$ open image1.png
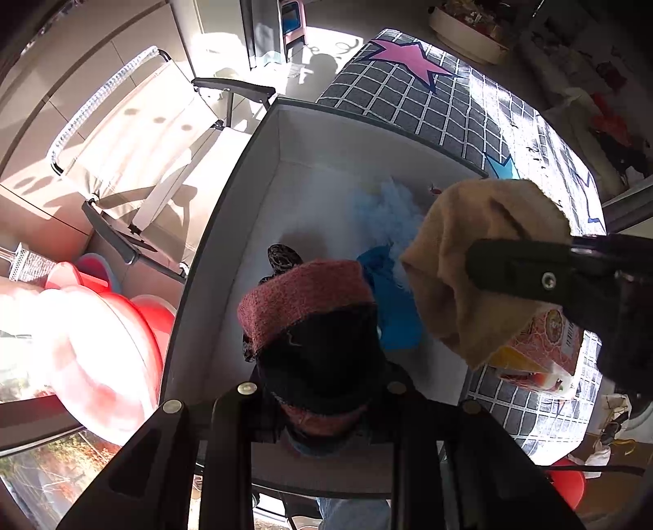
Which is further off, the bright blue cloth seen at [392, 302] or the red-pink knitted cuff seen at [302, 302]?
The bright blue cloth
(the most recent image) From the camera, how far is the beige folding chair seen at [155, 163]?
50.9 centimeters
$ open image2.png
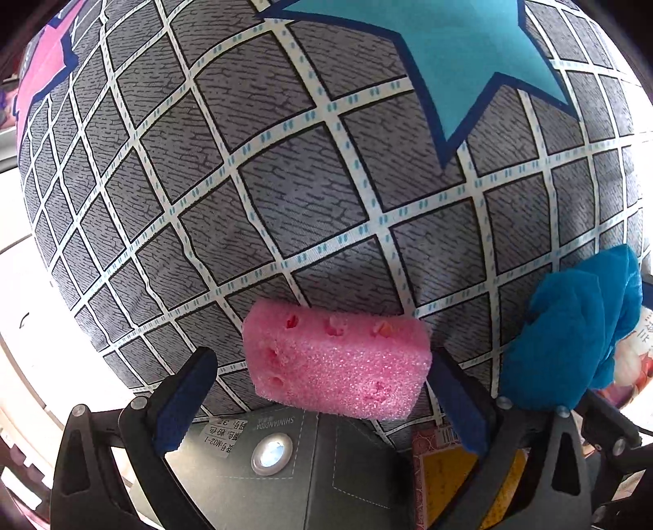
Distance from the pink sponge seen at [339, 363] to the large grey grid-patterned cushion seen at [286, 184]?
6.4 centimeters
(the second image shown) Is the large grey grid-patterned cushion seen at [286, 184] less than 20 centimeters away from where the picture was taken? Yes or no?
Yes
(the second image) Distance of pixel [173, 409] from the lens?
6.4 centimeters
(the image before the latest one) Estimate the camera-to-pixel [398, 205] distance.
21.9 centimeters
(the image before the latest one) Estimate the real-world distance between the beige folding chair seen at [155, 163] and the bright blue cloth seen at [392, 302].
66.8 centimeters
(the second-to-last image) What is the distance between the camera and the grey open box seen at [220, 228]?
16.3 centimeters
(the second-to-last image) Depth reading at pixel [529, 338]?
10.6 centimeters
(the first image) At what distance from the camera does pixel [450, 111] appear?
31.5 centimeters
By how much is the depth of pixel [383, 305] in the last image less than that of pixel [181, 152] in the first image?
46.4 centimeters
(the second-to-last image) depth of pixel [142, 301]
60.4 centimeters
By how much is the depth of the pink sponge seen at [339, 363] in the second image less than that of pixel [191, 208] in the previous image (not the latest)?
49.6 centimeters
